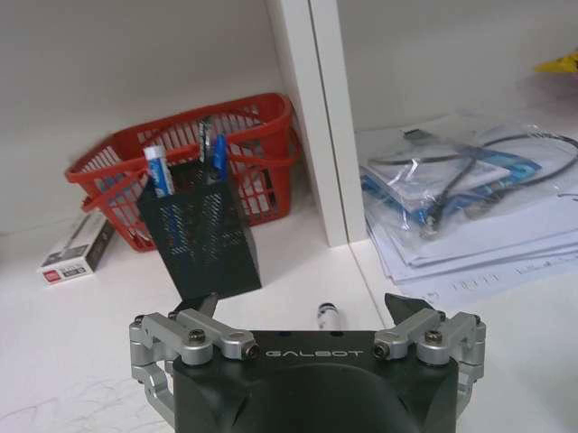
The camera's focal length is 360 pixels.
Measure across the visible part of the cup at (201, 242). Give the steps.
True size ≈ 12.3 cm
Edges: (178, 165), (217, 293)
Size in pixels = √((217 - 178)² + (293 - 165)²) = 134 px
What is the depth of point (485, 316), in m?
0.241
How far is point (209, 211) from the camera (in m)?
0.275
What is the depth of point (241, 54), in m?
0.469
